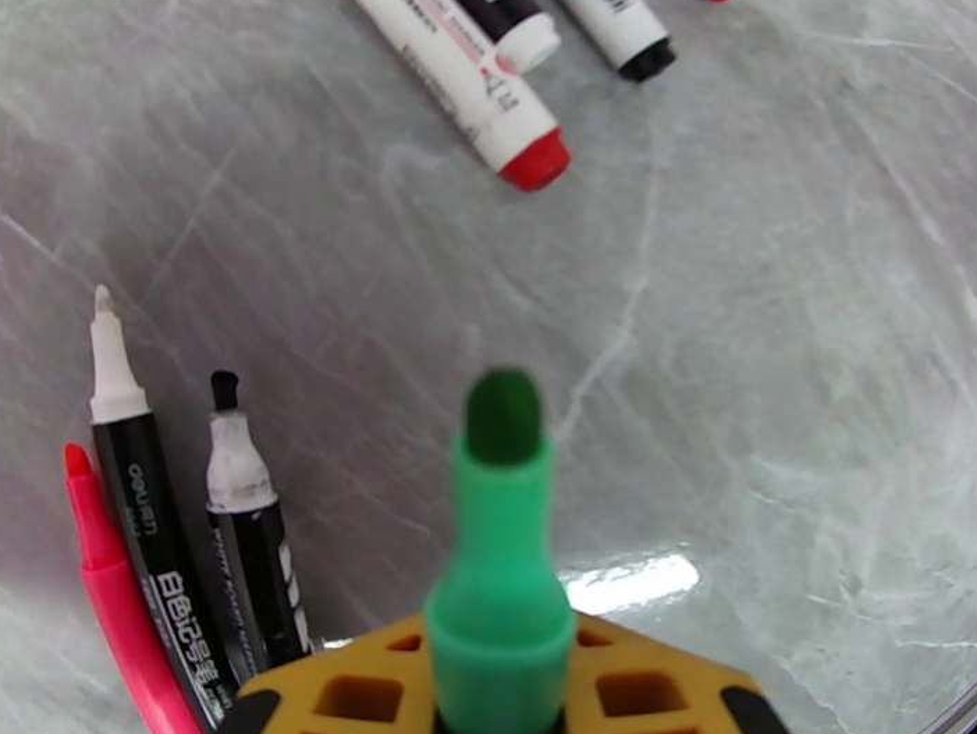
If the green pen at pixel 498,619 had been mistakenly moved to exactly where the red-ended pen at pixel 105,568 is, which way would it need to go back in the image, left or right?
right
Would the red-ended pen at pixel 105,568 be on the right or left hand side of a person looking over the camera's shoulder?
left
